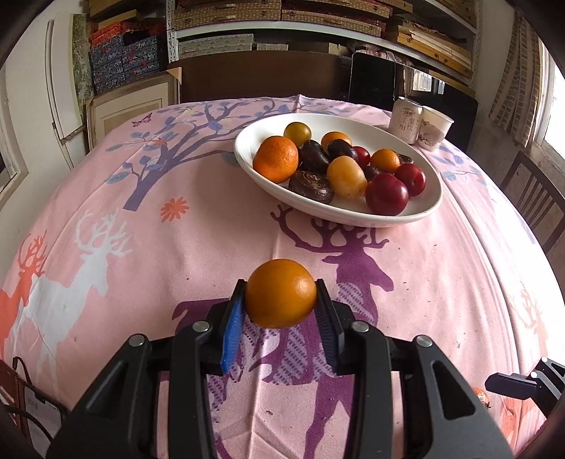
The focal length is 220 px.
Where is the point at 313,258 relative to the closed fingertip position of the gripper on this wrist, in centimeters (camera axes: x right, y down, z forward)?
(2.7, -1.4, 3.7)

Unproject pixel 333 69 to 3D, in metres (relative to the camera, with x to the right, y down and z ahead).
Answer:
(0.270, -0.821, 0.841)

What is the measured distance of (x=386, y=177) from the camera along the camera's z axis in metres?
0.17

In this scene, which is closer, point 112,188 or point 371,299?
point 371,299

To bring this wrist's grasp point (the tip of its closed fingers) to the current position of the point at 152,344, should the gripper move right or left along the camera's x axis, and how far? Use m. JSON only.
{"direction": "left", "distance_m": 0.051}

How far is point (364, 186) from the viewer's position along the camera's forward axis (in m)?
0.18

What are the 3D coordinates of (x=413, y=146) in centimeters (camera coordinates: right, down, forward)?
(27.1, -17.4, 35.5)

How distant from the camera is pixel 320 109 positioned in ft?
1.41

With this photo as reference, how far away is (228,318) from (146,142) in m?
0.38

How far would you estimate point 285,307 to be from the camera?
96 mm

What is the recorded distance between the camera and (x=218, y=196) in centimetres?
21.1

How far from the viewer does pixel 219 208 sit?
201mm

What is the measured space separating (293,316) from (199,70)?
118.3cm

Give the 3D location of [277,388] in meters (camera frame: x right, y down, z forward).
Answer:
(-0.001, 0.091, 0.103)

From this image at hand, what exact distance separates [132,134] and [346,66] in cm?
102.8

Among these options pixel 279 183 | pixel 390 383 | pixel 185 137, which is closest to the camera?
pixel 390 383

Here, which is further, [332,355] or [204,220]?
[204,220]

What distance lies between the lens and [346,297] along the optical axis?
0.477 ft

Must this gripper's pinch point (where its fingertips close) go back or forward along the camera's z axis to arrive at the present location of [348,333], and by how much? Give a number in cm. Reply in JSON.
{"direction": "back", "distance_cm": 5.5}

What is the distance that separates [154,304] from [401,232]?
226 mm

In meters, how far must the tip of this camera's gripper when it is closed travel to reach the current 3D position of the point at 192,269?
0.07

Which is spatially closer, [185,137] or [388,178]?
[388,178]

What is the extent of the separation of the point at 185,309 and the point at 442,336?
194 mm

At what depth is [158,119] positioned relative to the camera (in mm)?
398

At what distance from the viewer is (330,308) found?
3.56 inches

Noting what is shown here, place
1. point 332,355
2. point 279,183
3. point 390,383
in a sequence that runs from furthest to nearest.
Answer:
point 279,183 > point 332,355 > point 390,383

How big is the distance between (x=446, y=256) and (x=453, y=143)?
140.7 centimetres
